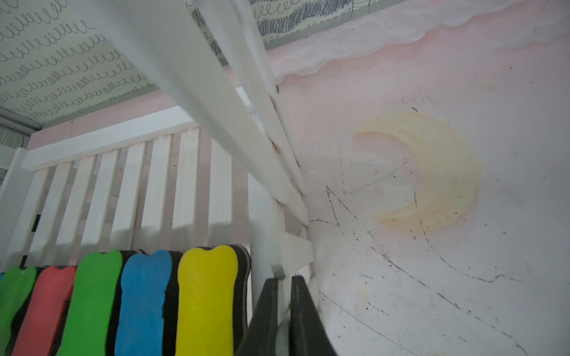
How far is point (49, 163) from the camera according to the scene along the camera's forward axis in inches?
8.10

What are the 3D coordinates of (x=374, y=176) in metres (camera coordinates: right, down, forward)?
(0.119, 0.003, 0.258)

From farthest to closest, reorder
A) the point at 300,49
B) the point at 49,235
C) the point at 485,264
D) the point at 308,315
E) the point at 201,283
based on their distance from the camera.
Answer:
the point at 300,49 > the point at 485,264 > the point at 49,235 > the point at 201,283 > the point at 308,315

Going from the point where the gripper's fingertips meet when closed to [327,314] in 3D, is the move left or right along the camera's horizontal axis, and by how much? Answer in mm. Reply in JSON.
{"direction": "right", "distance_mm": 50}

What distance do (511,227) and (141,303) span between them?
33.6 cm

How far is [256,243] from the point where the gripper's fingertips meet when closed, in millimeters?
29

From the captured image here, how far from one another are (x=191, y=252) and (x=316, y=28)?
41.7 cm

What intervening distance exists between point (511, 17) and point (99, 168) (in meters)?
0.549

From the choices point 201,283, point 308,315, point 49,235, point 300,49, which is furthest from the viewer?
point 300,49

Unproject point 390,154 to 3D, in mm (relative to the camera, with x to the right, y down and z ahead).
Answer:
(143, -24, 261)

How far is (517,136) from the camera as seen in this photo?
0.232m

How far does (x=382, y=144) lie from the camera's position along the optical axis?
0.879ft

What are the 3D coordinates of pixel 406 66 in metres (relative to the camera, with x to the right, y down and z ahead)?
(0.185, -0.149, 0.294)

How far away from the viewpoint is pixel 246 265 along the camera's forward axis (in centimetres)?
11.4

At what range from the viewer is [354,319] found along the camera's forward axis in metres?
0.217

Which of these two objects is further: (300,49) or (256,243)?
(300,49)

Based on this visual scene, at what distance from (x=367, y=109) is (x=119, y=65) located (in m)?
0.484

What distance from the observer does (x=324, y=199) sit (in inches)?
10.42

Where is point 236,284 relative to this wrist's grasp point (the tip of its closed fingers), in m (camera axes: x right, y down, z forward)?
(-0.026, 0.006, 0.015)

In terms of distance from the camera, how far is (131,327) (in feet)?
0.374

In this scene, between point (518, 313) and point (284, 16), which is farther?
point (284, 16)

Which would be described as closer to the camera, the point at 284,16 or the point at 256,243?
the point at 256,243

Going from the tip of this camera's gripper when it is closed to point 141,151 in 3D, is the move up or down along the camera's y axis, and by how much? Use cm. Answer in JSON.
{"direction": "up", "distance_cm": 7.1}

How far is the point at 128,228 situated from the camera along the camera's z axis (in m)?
0.163

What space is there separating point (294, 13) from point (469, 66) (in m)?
0.285

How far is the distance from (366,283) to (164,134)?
0.256 metres

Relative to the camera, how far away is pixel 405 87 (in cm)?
28.5
